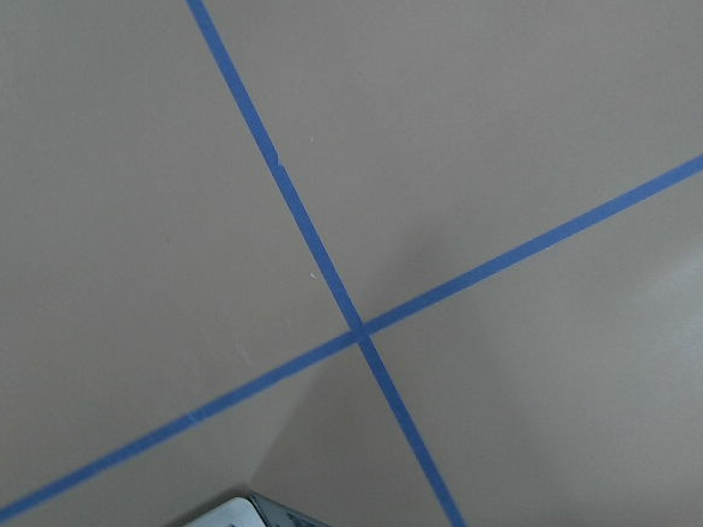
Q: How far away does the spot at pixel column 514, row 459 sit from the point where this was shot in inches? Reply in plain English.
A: Maybe 16.1 in.
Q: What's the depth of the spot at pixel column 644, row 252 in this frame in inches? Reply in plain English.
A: Maybe 16.0 in.
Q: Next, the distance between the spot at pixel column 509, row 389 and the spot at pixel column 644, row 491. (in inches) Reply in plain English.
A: It's about 5.1 in.
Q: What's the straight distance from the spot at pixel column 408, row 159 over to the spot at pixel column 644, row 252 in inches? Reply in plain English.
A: Just about 7.3 in.
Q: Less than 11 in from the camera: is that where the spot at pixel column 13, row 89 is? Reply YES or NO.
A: NO.
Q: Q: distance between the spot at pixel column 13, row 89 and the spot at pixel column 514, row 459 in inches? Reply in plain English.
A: approx 17.6 in
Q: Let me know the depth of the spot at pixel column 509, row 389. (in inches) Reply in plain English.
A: Around 16.0 in.
